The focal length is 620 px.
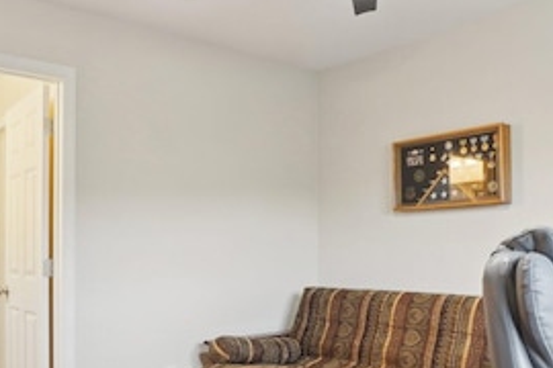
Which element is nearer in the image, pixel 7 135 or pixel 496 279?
pixel 496 279

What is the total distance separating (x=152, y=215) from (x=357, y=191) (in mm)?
1324

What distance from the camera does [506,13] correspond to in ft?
10.7

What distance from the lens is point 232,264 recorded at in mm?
3753

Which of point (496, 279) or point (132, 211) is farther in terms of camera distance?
point (132, 211)

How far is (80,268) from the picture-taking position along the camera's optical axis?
3.15 m

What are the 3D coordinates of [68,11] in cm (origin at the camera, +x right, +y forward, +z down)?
(-104, 326, -85)

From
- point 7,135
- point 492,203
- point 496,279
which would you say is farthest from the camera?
point 7,135

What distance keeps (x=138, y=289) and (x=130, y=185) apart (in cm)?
57

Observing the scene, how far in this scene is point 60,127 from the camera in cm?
317

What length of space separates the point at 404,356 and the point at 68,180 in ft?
6.39

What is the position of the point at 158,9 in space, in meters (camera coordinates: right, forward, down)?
(-0.59, 3.27, -0.87)

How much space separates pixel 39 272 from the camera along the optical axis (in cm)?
318

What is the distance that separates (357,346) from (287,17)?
1825 mm

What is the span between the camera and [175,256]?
3.51 meters

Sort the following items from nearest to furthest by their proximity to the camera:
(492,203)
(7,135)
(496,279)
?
(496,279)
(492,203)
(7,135)

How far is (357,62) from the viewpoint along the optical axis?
4.10 metres

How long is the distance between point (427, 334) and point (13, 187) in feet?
8.19

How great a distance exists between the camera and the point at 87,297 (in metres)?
3.15

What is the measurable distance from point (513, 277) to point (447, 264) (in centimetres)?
246

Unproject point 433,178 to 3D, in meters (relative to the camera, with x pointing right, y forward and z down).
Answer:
(0.88, 3.51, -0.02)

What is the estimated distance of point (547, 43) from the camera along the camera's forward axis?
3070 mm

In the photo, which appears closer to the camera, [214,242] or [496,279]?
[496,279]
